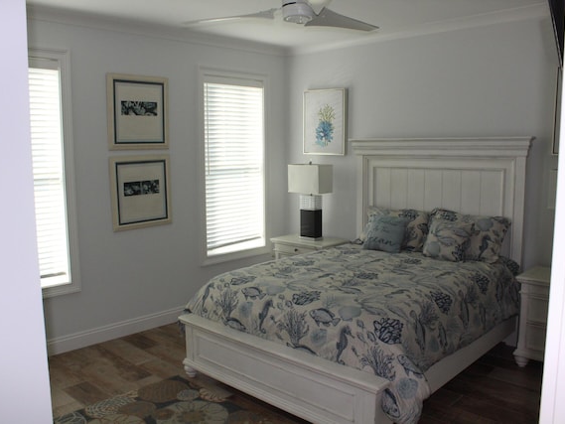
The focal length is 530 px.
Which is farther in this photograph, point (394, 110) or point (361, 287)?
point (394, 110)

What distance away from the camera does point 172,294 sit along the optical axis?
484 centimetres

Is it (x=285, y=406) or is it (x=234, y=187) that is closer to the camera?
(x=285, y=406)

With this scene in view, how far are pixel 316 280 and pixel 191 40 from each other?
8.38 feet

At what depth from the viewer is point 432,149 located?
178 inches

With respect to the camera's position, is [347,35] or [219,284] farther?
[347,35]

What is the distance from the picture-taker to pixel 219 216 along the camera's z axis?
17.2ft

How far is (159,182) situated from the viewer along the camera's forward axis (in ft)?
15.1

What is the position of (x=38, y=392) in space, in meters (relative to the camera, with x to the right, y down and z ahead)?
(-0.26, 0.19, 0.56)

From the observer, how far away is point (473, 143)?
4277 mm

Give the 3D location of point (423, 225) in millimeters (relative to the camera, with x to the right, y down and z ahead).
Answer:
(1162, 115, 4426)

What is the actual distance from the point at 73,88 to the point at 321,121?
2.42 m

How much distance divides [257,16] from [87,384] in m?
2.63

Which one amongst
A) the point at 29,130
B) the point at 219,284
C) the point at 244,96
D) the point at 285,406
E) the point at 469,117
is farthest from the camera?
the point at 244,96

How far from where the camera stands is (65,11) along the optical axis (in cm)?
384

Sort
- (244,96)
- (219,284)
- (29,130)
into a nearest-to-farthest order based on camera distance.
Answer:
(29,130) → (219,284) → (244,96)

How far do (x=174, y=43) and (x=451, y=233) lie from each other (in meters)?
2.81

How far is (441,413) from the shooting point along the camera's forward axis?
3162 millimetres

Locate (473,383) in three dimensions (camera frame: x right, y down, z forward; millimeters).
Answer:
(1263, 1138, 3565)

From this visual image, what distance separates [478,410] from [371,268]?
1127 mm

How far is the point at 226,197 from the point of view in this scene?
17.3ft

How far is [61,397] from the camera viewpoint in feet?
11.2

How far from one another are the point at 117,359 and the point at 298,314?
170 centimetres
